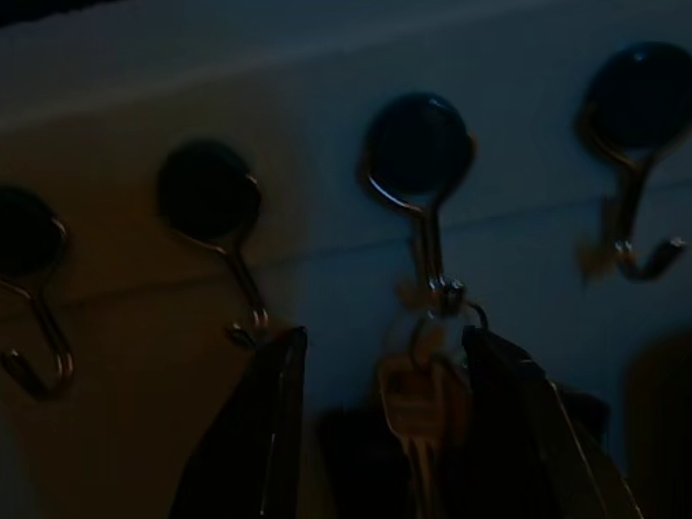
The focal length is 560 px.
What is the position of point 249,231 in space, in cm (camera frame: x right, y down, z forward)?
(-1.8, -0.5, 10.7)

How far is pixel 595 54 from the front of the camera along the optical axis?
9.7 cm

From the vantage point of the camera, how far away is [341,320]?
11.8 cm

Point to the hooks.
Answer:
(419,157)

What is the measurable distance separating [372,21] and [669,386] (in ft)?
0.35

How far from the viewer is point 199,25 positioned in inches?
3.78

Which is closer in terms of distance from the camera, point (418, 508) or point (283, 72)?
point (283, 72)

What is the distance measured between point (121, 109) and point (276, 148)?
0.03 metres

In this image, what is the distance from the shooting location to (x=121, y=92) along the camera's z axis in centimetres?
10.0

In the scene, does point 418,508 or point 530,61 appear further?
point 418,508

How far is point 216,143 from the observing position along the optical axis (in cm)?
10.2

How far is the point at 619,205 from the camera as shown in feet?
0.36

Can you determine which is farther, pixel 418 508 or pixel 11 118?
pixel 418 508

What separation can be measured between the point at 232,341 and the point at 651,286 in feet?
0.29

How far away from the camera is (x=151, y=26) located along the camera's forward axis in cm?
9.6

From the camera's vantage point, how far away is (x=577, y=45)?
0.316ft

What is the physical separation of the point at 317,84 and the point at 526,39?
1.44 inches

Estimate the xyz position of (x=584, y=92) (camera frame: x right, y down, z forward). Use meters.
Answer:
(0.042, -0.030, 0.099)
